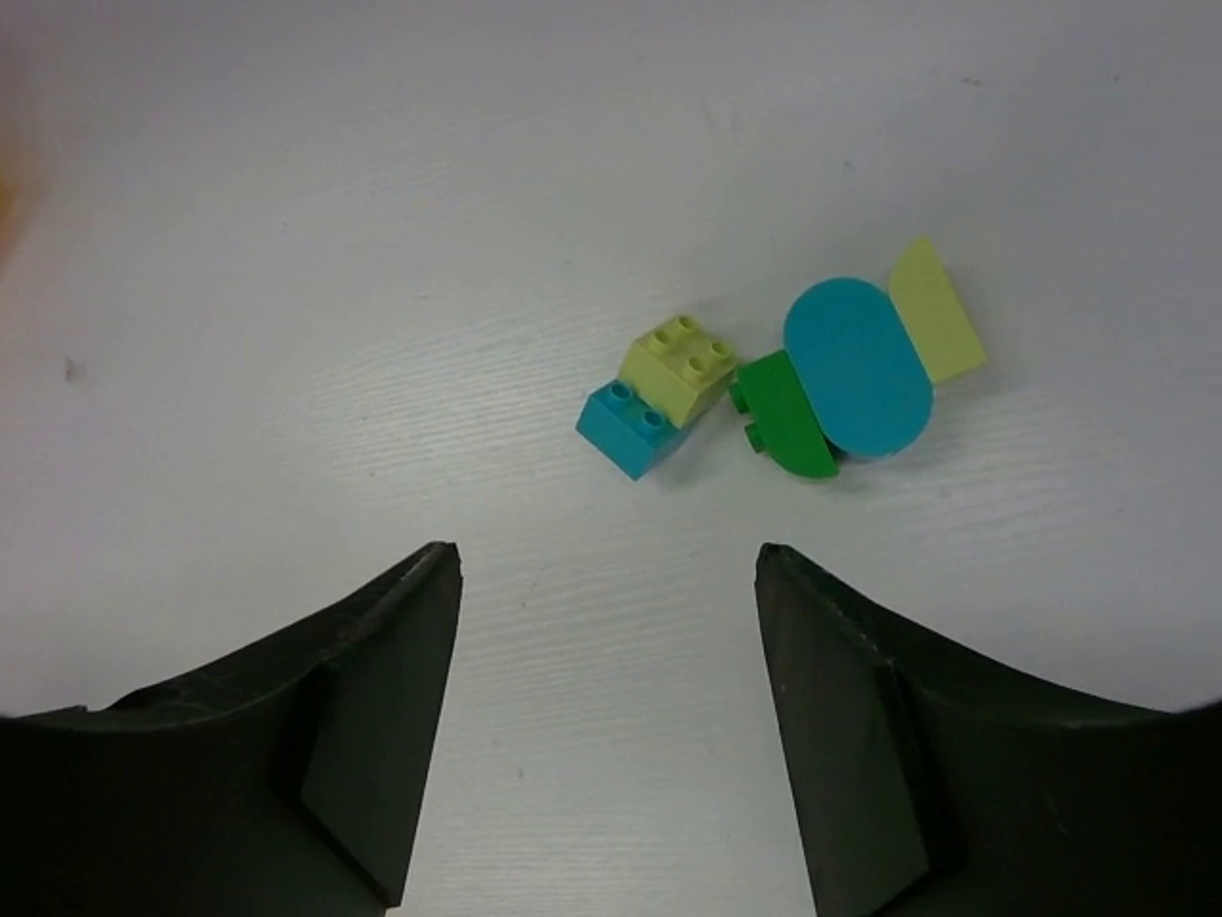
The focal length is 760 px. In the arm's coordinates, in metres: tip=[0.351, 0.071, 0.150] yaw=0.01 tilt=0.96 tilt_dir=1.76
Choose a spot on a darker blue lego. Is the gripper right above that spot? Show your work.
Darker blue lego: at (617, 421)
Going straight down, the gripper lands at: (709, 540)
Error right in the image ≈ -0.028 m
Error up in the image ≈ 0.043 m
Image right, in the arm's axes = (cos(yaw), sin(yaw)) = (cos(0.01), sin(0.01)) = (1.000, 0.010)
Image up, in the arm's axes = (-sin(yaw), cos(yaw)) = (-0.010, 1.000)
Move = error right × image right + error up × image up = -0.028 × (1.000, 0.010) + 0.043 × (-0.010, 1.000) = (-0.028, 0.043) m
New position = tip + move = (0.351, 0.071) + (-0.028, 0.043) = (0.323, 0.114) m
Distance to move = √((-0.028)² + 0.043²) = 0.051 m
Lined up (within 0.02 m)? 0.051 ≥ 0.02, so no
